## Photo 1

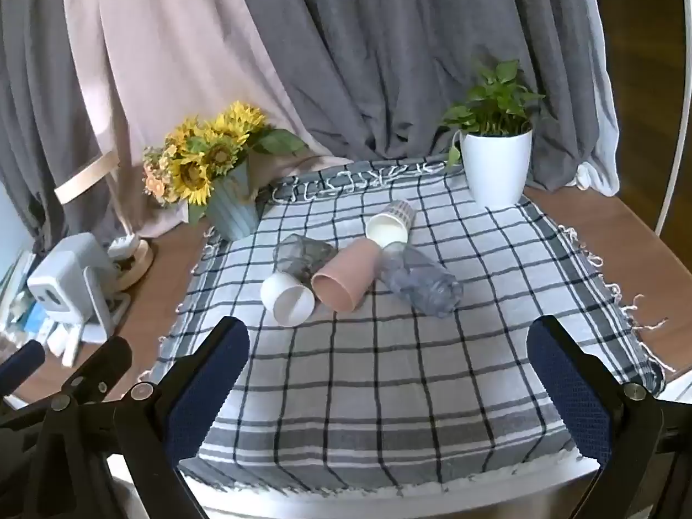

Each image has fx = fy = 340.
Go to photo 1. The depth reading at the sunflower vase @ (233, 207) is 64.7 cm.
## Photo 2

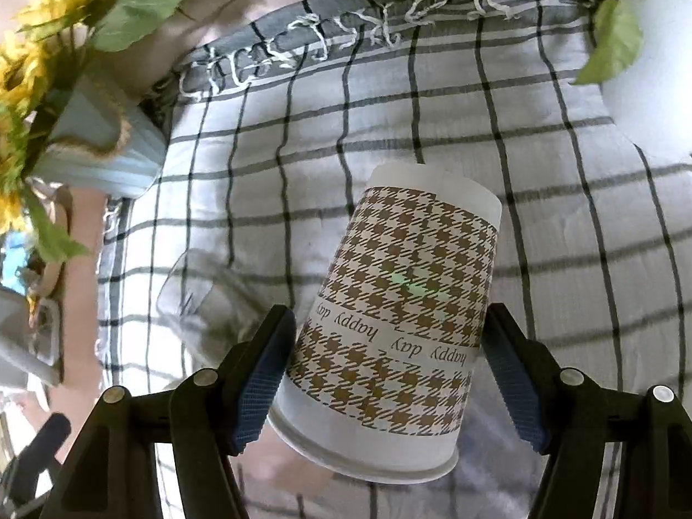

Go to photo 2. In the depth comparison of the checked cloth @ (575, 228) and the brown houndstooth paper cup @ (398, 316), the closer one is the brown houndstooth paper cup.
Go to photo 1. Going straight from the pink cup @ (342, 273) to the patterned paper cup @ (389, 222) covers 13.5 cm.
